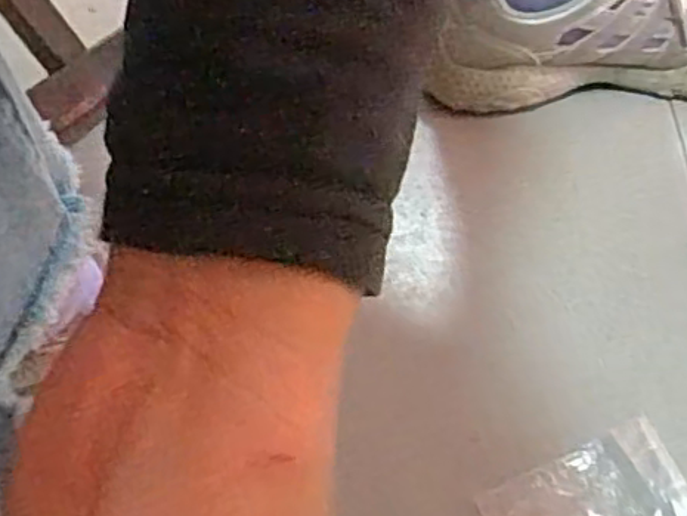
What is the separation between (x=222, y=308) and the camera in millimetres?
147

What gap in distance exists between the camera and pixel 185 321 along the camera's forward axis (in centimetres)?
14.8

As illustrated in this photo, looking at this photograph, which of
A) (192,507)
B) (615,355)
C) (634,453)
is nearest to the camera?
(192,507)

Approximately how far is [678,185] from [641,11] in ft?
0.330

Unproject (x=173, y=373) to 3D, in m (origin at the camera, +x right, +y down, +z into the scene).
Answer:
(-0.028, 0.019, 0.144)

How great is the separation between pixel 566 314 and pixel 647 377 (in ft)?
0.159

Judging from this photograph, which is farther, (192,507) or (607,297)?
(607,297)

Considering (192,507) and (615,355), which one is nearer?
(192,507)

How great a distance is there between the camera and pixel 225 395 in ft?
0.467

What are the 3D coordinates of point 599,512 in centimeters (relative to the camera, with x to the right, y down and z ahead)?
(10.5, 10.3, 34.6)

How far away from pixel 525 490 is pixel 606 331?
0.092 m

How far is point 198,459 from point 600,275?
1.083 feet

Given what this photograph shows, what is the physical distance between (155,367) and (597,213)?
35.7cm

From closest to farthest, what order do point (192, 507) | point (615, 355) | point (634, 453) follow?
point (192, 507) → point (634, 453) → point (615, 355)

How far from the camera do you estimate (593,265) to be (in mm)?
436

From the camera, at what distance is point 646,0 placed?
1.507 feet

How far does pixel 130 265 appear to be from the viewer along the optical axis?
0.158 meters

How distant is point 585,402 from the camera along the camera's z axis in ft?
1.221

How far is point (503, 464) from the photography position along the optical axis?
0.363 m

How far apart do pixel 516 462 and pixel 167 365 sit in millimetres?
250

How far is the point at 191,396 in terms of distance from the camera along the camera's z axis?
0.142 m

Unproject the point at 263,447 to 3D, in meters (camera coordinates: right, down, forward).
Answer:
(-0.012, 0.030, 0.140)

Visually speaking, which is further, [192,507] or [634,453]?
[634,453]
